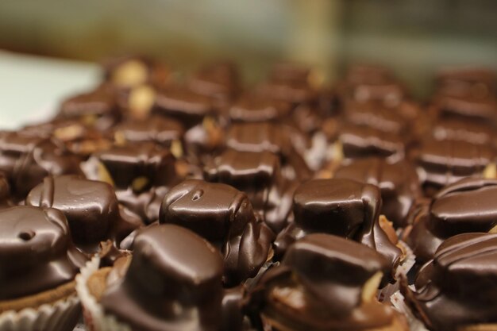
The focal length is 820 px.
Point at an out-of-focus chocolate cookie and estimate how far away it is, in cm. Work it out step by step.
Location: (84, 209)
Edge pixels: (40, 183), (127, 234)
Apparent size = √((127 − 40)² + (234 − 183)²) = 101 px
True size ≈ 3.4 cm
Distance from the camera = focal length × true size ÷ apparent size = 820 × 3.4 ÷ 101 = 27.6 cm
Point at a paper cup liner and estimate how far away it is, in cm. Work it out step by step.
Location: (406, 261)
Edge pixels: (399, 279), (408, 245)
Apparent size = √((408 − 399)² + (279 − 245)²) = 35 px
True size ≈ 1.2 cm
Distance from the camera = focal length × true size ÷ apparent size = 820 × 1.2 ÷ 35 = 28.1 cm
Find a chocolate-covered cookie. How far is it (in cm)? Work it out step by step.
Location: (340, 216)
Edge pixels: (294, 203), (400, 251)
Apparent size = √((400 − 294)² + (251 − 203)²) = 116 px
True size ≈ 3.9 cm
Distance from the camera = focal length × true size ÷ apparent size = 820 × 3.9 ÷ 116 = 27.6 cm
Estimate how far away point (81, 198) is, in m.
0.278
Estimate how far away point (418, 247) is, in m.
0.287
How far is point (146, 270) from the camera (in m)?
0.239
